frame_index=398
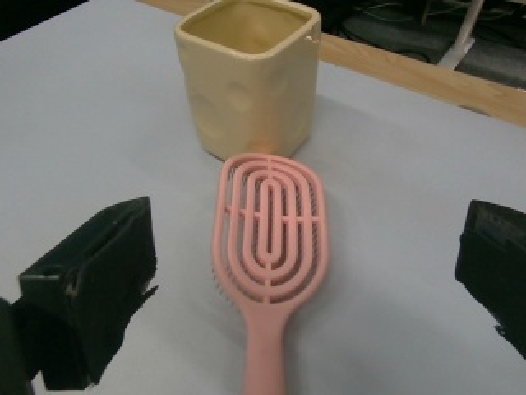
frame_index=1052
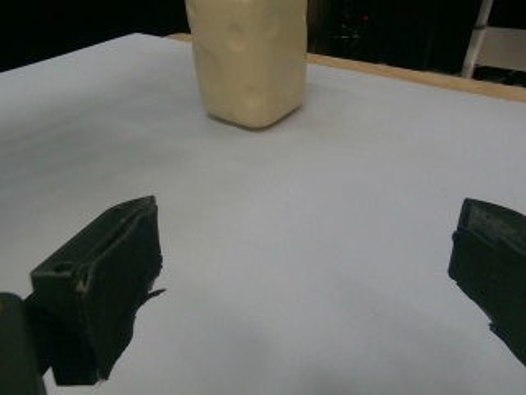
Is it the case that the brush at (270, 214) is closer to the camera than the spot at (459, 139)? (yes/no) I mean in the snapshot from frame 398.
Yes
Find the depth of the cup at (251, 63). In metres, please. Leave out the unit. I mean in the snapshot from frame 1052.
0.284
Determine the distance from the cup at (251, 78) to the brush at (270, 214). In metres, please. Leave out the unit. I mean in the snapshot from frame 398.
0.088
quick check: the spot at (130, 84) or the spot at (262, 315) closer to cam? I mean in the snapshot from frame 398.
spot at (262, 315)
